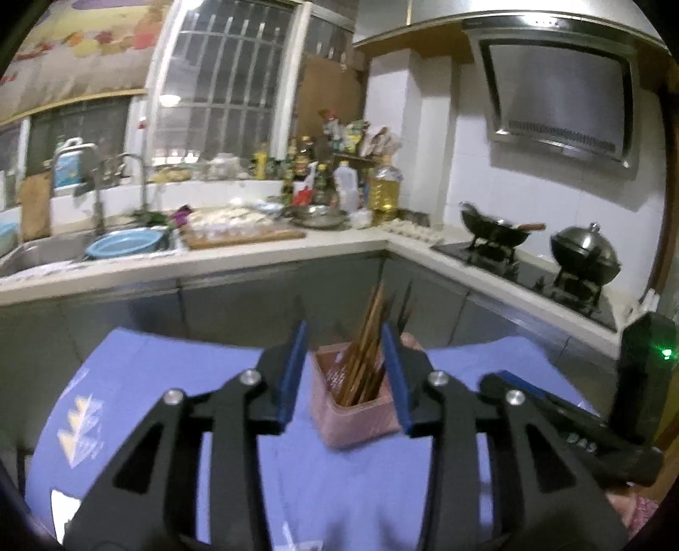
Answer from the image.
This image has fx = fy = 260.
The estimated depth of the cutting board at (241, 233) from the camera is 75 cm.
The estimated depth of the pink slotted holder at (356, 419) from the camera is 28 cm.
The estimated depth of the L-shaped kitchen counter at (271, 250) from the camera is 72 cm.
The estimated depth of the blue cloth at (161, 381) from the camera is 34 cm.
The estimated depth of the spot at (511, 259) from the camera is 86 cm.
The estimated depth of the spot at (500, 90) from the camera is 77 cm.
